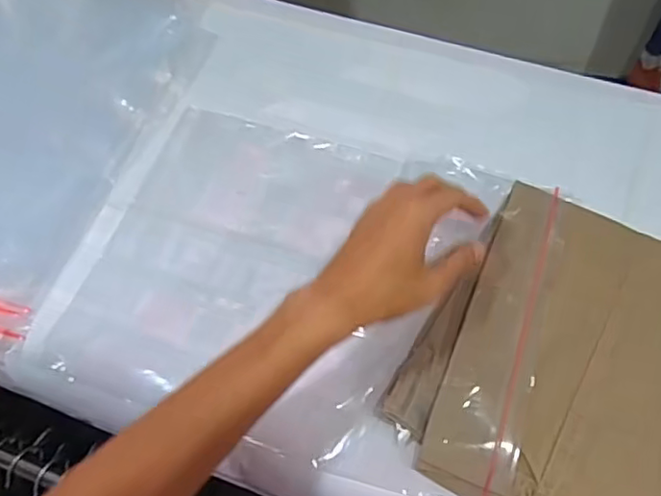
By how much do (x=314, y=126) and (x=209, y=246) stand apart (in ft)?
0.512

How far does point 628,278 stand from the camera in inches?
19.14

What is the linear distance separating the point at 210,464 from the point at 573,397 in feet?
0.875

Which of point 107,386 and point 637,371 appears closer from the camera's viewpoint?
point 637,371

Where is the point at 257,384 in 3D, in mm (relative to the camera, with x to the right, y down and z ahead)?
(-47, 92, 408)

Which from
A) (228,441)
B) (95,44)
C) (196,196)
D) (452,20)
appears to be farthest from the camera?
(452,20)

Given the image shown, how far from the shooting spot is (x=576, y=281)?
48.9 cm

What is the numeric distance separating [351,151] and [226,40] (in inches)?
7.28

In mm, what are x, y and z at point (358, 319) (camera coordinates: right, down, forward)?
(20, 51, 424)

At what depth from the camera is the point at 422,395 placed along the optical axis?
0.462 m

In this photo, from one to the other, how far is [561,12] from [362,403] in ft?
4.823

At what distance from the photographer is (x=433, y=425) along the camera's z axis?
0.453 meters

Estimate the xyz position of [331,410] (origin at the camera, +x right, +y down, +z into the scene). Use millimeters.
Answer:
(2, 131, 484)

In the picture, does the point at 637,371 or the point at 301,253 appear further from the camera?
the point at 301,253

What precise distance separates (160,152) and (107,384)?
23.1 centimetres

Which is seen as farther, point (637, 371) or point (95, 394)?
point (95, 394)

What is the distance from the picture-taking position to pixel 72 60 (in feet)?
2.282

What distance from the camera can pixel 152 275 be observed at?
57.4 cm

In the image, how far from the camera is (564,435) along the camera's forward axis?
17.06 inches

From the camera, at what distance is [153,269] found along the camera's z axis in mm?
576

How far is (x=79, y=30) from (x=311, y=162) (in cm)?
30.8

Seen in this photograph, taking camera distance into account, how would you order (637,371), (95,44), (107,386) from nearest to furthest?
1. (637,371)
2. (107,386)
3. (95,44)

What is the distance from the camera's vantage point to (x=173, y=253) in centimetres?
58.1
